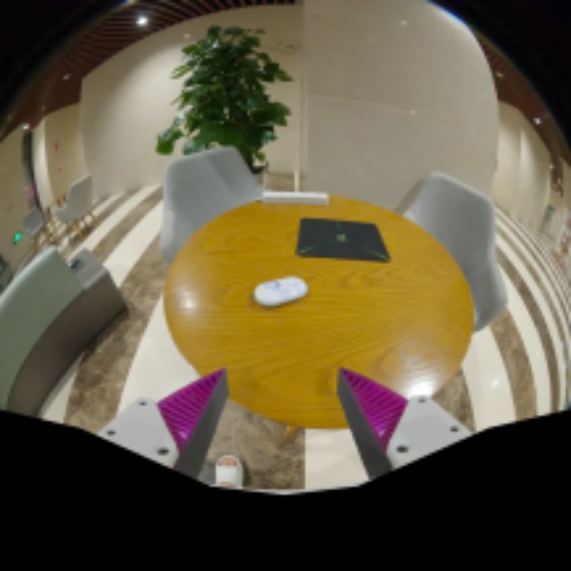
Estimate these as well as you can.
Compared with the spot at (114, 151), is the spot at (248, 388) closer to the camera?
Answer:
Yep
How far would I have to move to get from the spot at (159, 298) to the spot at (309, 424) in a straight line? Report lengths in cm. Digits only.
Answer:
155.9
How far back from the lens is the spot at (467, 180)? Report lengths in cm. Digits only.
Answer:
105.0
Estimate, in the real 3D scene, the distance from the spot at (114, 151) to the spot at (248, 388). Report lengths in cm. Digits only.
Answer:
500.7
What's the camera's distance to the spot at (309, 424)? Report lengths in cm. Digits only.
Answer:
28.6
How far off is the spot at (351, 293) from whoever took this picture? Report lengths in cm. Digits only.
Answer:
47.7
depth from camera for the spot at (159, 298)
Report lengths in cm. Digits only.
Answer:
151.0
